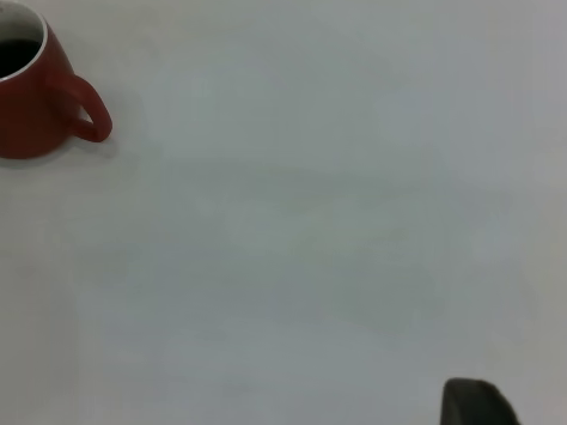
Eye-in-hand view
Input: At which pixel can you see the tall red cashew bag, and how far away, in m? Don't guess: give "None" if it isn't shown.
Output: None
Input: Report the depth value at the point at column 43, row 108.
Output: 0.524 meters.
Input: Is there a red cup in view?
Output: Yes.
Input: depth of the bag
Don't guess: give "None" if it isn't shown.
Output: None
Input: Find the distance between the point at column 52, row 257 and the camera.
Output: 0.523 meters.
